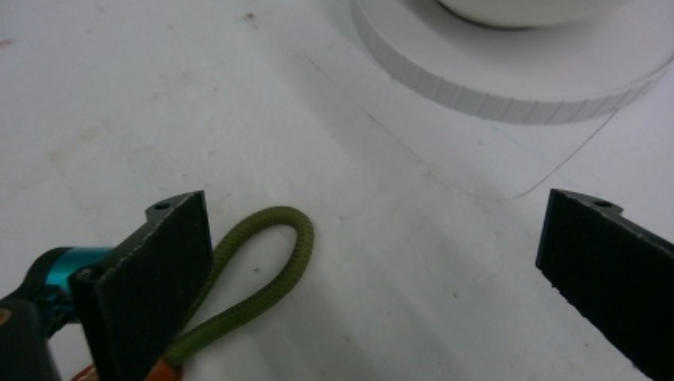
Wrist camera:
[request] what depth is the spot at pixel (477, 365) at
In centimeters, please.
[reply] 11.2 cm
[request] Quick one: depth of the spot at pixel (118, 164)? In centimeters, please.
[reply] 15.0 cm
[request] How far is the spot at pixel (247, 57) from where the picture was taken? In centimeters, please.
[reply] 17.4 cm
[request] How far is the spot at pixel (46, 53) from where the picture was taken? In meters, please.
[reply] 0.182 m
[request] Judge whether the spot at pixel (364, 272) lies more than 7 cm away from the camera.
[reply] Yes
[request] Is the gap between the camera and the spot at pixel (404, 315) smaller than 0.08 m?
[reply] No
